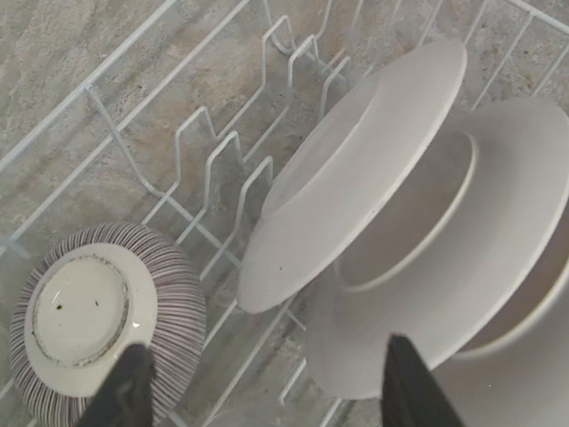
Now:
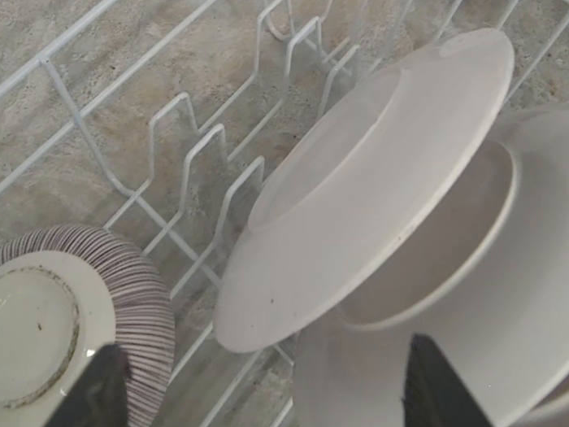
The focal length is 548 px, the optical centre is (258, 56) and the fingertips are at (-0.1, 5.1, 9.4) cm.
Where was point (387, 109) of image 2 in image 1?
[367, 112]
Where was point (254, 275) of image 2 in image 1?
[266, 251]
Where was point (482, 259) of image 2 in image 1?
[447, 225]
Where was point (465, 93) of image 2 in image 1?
[425, 97]
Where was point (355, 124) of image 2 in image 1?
[345, 125]
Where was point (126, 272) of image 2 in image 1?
[162, 258]
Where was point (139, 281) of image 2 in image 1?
[173, 265]
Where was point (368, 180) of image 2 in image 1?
[354, 169]
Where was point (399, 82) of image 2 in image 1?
[377, 90]
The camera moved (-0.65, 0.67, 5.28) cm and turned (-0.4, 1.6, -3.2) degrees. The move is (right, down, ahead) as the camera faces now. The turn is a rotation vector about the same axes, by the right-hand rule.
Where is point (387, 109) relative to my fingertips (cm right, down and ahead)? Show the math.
Match in image 1: (367, 112)
Lens distortion: small
Without the rotation = (367, 112) rotated by (0.4, -1.6, 3.2) degrees = (348, 113)
Disparity in x = 348 − 387 = -39 px
Pixels from centre = 348 − 258 = 90 px
Depth = (focal length × move right − pixels from centre × move ahead) / disparity = (548 × (-0.65) − 90 × 5.28) / (-39) = (-356.2 − 475.2) / (-39) = -831.4 / (-39) = 21.3 cm
Right of the camera ≈ 5.0 cm
Down from the camera ≈ 1.9 cm
Offset = (right, down, depth) − fingertips = (5.0, 1.9, 21.3) − (-0.1, 5.1, 9.4) = (5.1, -3.2, 11.9) cm
If I closed now, would that point be between the fingertips? no
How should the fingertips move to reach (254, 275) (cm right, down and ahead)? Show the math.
Match in image 1: (266, 251)
Lens distortion: small
Without the rotation = (266, 251) rotated by (0.4, -1.6, 3.2) degrees = (240, 246)
Disparity in y = 246 − 275 = -29 px
Pixels from centre = 246 − 56 = 190 px
Depth = (focal length × move down − pixels from centre × move ahead) / disparity = (548 × 0.67 − 190 × 5.28) / (-29) = (367.16 − 1003.2) / (-29) = -636.04 / (-29) = 21.9 cm
Right of the camera ≈ -0.1 cm
Down from the camera ≈ 8.1 cm
Offset = (right, down, depth) − fingertips = (-0.1, 8.1, 21.9) − (-0.1, 5.1, 9.4) = (0.0, 3.0, 12.5) cm
If I closed now, would that point be between the fingertips? no
